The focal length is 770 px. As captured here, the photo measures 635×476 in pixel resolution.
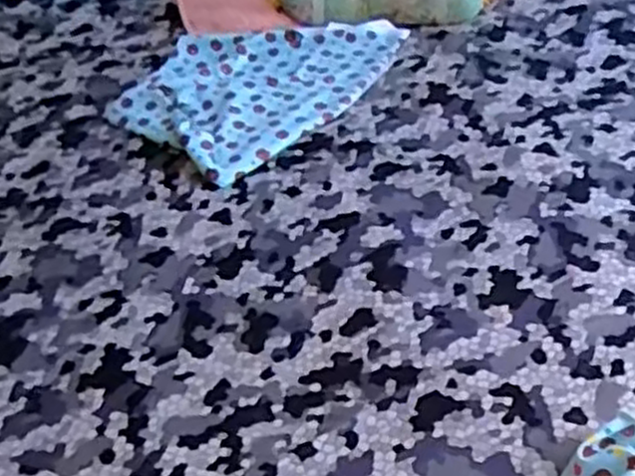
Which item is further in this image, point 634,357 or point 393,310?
point 393,310

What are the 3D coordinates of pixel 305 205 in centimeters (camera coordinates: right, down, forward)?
(-1.4, -4.7, 117.2)

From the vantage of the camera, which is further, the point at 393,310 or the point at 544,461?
the point at 393,310

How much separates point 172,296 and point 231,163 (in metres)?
0.279

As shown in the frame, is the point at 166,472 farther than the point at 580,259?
No

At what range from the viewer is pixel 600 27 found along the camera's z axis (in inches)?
55.45

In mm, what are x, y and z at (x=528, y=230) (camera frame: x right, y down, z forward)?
(285, -11, 1015)

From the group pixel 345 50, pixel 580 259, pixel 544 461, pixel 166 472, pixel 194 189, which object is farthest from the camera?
pixel 345 50

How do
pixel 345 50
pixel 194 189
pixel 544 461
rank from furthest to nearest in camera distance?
1. pixel 345 50
2. pixel 194 189
3. pixel 544 461

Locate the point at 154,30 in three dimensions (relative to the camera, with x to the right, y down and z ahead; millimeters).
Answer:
(-322, -420, 1695)

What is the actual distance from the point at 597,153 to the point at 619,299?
0.316m

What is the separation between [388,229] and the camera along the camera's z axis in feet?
3.576

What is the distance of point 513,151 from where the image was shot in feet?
3.825

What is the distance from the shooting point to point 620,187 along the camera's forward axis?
1.057 meters

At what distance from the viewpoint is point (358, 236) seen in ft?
3.571

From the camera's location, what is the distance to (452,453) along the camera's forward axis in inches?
30.84

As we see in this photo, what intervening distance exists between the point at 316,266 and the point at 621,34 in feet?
2.481

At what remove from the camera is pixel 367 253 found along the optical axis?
1.061 m

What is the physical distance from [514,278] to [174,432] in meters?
0.447

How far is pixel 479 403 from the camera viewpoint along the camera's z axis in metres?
0.820

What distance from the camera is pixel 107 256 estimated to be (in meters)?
1.160

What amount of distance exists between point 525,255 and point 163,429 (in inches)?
19.33

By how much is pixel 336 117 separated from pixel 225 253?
1.138 feet
